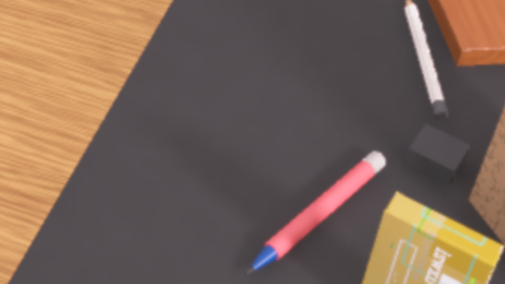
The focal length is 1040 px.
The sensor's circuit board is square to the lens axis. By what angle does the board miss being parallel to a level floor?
roughly 42°
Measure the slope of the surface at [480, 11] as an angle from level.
roughly 0°
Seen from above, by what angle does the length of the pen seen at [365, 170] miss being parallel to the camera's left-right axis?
roughly 48°
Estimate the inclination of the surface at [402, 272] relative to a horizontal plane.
roughly 90°
